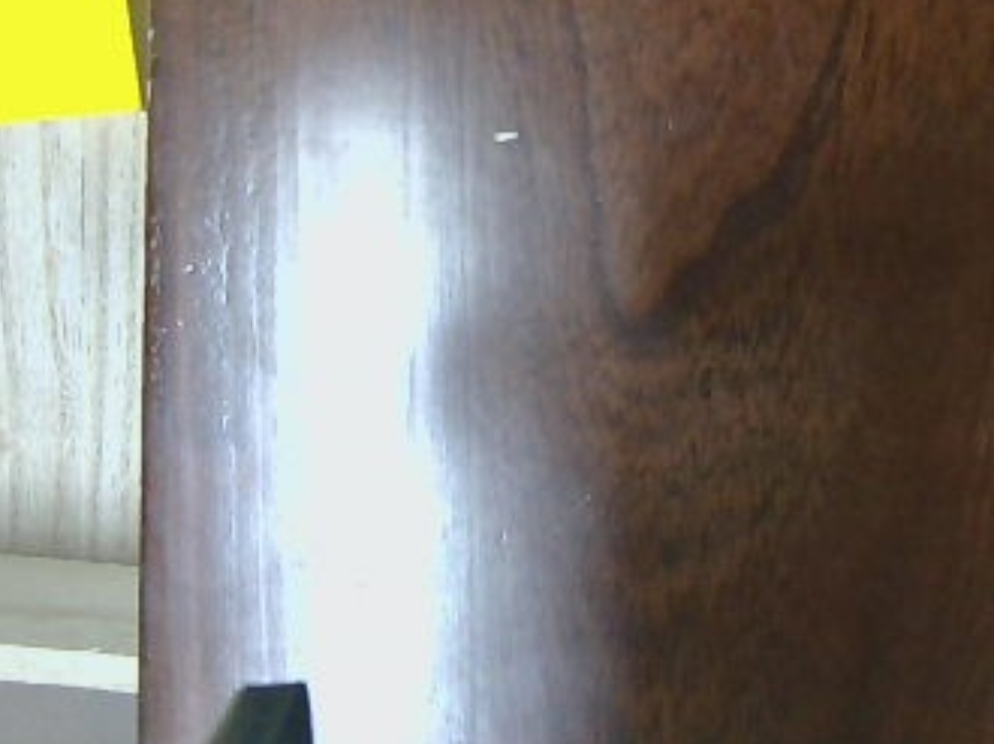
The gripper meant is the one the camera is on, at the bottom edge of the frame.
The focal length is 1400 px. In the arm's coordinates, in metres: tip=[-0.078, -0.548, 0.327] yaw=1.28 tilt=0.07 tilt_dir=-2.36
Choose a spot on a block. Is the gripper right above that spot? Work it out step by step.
Block: pixel (28, 7)
Spot straight below the gripper: (724, 443)
Error right in the picture ≈ -0.155 m
Error up in the picture ≈ 0.093 m
Picture right, in the arm's axes = (cos(yaw), sin(yaw)) = (cos(1.28), sin(1.28)) = (0.287, 0.958)
Picture up, in the arm's axes = (-sin(yaw), cos(yaw)) = (-0.958, 0.287)
Move = error right · picture right + error up · picture up = -0.155 · (0.287, 0.958) + 0.093 · (-0.958, 0.287) = (-0.134, -0.122) m
New position = tip + move = (-0.078, -0.548) + (-0.134, -0.122) = (-0.212, -0.670) m
Distance to move = √((-0.134)² + (-0.122)²) = 0.181 m
Lined up (within 0.02 m)? 0.181 ≥ 0.02, so no
